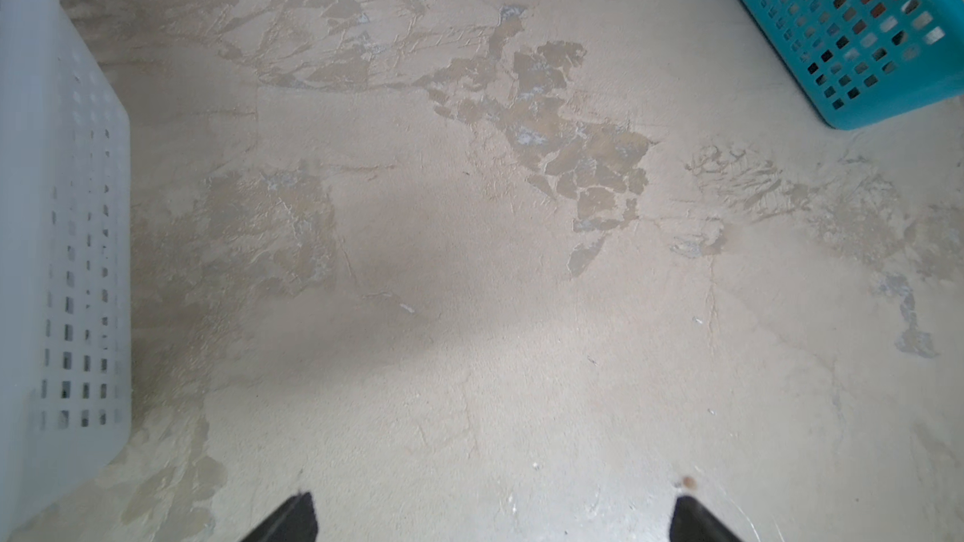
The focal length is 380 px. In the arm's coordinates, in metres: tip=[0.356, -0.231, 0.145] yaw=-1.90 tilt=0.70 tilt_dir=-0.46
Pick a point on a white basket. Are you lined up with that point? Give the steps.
White basket: pixel (48, 125)
Spot straight below the gripper: (465, 408)
Offset right in the picture: about -0.152 m
Offset up in the picture: about 0.102 m
Picture right, in the arm's axes = (cos(yaw), sin(yaw)) = (cos(-1.90), sin(-1.90)) = (-0.323, -0.946)
Picture up, in the arm's axes = (-sin(yaw), cos(yaw)) = (0.946, -0.323)
Move = offset right * picture right + offset up * picture up = -0.152 * (-0.323, -0.946) + 0.102 * (0.946, -0.323) = (0.146, 0.111) m
New position = tip + move = (0.356, -0.231) + (0.146, 0.111) = (0.502, -0.120) m
Distance to move = sqrt(0.146^2 + 0.111^2) = 0.183 m
Lined up (within 0.02 m)? 0.183 >= 0.02, so no
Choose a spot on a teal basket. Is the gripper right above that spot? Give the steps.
Teal basket: pixel (882, 44)
Spot straight below the gripper: (465, 408)
Offset right in the picture: about 0.264 m
Offset up in the picture: about 0.208 m
Picture right, in the arm's axes = (cos(yaw), sin(yaw)) = (cos(-1.90), sin(-1.90)) = (-0.323, -0.946)
Picture up, in the arm's axes = (-sin(yaw), cos(yaw)) = (0.946, -0.323)
Move = offset right * picture right + offset up * picture up = 0.264 * (-0.323, -0.946) + 0.208 * (0.946, -0.323) = (0.111, -0.317) m
New position = tip + move = (0.356, -0.231) + (0.111, -0.317) = (0.467, -0.548) m
Distance to move = sqrt(0.111^2 + (-0.317)^2) = 0.336 m
Lined up (within 0.02 m)? 0.336 >= 0.02, so no
